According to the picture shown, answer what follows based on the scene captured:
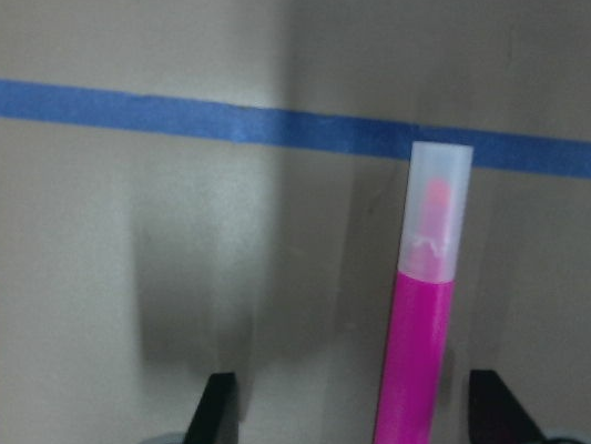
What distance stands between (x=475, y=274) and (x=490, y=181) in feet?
0.09

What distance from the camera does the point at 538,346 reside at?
0.501 ft

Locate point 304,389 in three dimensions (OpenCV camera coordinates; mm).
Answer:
(3, 50, 156)

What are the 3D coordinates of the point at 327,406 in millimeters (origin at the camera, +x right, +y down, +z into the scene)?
(10, 56, 157)

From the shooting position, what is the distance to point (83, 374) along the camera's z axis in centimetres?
15.5

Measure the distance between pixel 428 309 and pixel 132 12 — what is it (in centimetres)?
11.2

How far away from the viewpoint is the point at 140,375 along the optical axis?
0.15m

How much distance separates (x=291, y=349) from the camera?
0.15 meters

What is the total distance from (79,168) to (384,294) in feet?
0.30

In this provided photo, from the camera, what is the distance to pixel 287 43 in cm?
13.6

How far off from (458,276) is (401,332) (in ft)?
0.08

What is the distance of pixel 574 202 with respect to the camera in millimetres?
144

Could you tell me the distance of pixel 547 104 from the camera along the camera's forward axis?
138mm

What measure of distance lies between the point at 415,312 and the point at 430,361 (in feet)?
0.05

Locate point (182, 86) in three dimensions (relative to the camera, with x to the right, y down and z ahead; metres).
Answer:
(-0.030, -0.036, 0.138)

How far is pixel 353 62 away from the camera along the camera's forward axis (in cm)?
13.6

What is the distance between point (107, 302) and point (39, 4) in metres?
0.08

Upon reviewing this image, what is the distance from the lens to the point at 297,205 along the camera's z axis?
0.14m
